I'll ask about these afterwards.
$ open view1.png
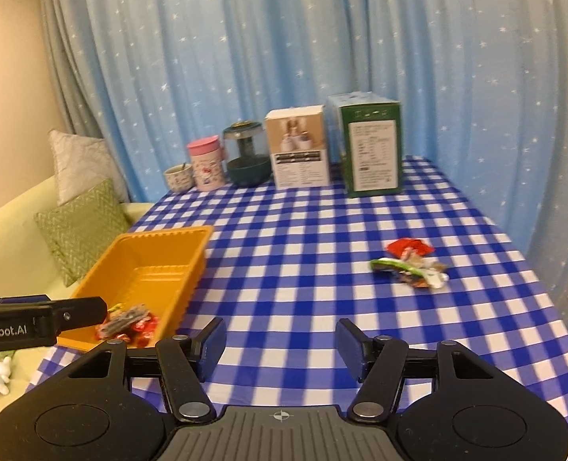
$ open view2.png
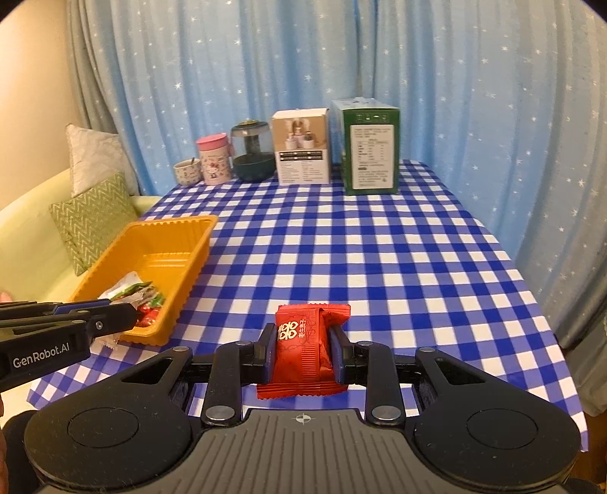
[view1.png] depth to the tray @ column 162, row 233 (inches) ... 19.6
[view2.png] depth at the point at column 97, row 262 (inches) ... 16.0
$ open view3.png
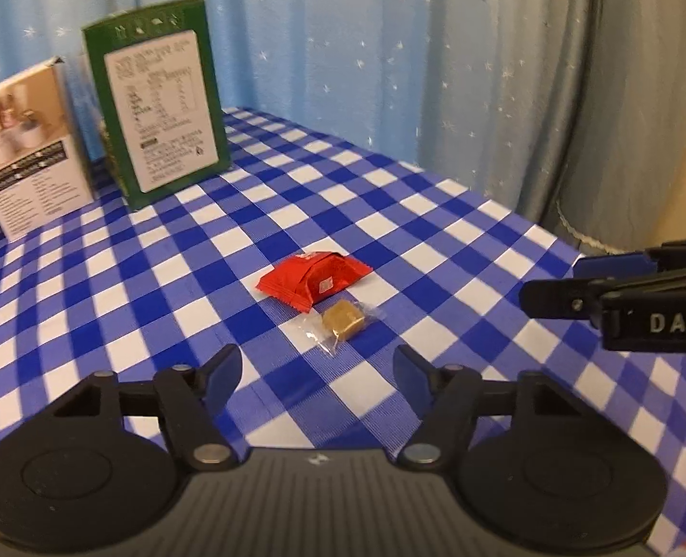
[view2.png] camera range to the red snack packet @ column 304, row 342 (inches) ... 5.0
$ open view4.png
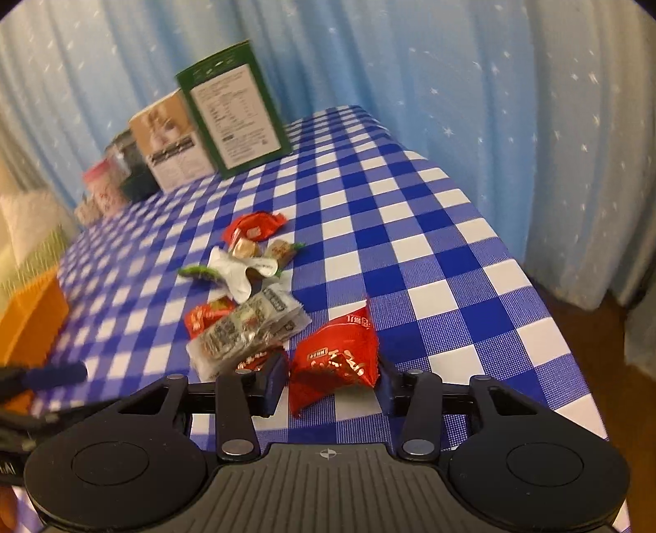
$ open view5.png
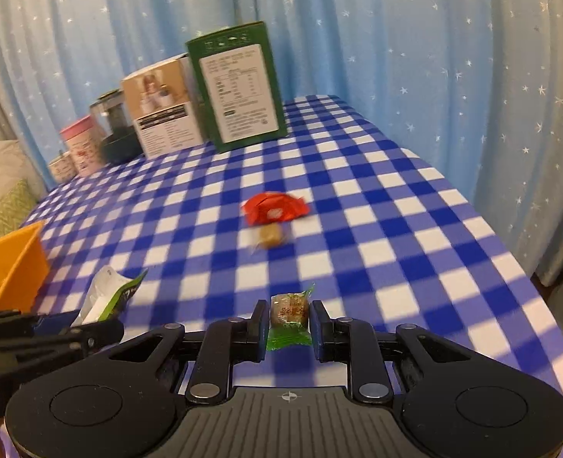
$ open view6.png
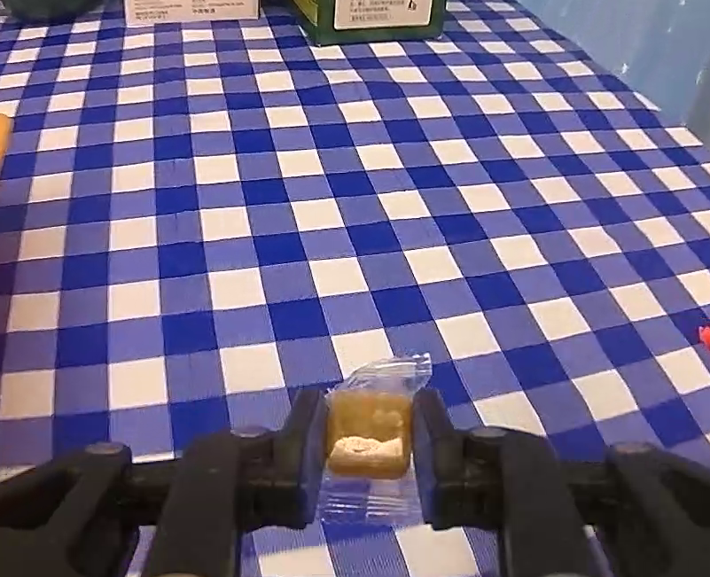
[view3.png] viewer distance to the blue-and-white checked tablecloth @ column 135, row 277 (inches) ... 9.9
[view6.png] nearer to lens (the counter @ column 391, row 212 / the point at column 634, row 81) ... counter @ column 391, row 212
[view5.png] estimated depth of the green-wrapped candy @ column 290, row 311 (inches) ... 5.2
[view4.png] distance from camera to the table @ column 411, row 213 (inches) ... 10.5
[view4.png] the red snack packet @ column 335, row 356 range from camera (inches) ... 4.9
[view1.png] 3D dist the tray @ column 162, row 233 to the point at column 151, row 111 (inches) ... 36.4
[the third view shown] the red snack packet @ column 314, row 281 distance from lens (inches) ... 9.1
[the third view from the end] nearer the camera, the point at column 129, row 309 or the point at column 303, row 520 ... point at column 303, row 520
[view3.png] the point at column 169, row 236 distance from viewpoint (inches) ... 11.4
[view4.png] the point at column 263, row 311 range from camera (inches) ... 7.9
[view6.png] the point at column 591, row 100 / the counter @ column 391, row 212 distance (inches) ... 9.7
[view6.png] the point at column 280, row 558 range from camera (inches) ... 9.6
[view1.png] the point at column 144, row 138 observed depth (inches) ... 48.7
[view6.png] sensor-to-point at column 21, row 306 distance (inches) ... 12.7
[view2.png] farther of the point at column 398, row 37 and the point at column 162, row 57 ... point at column 162, row 57
